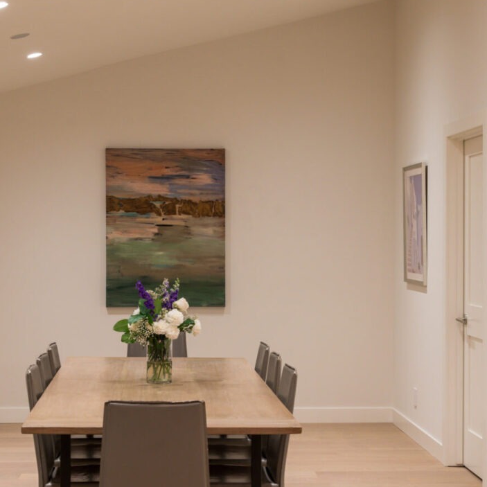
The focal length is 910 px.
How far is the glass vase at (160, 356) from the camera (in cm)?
440.2
